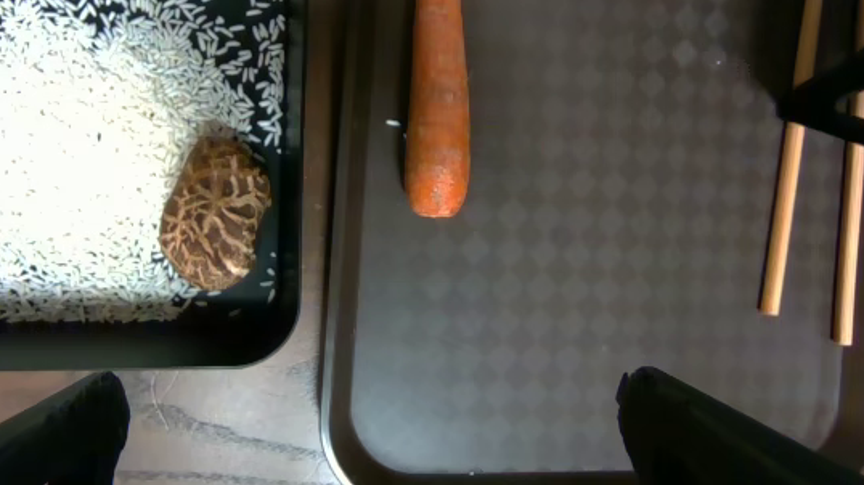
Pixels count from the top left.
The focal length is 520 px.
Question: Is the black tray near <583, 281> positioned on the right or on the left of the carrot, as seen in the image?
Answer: Right.

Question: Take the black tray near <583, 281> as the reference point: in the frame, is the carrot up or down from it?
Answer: Up.

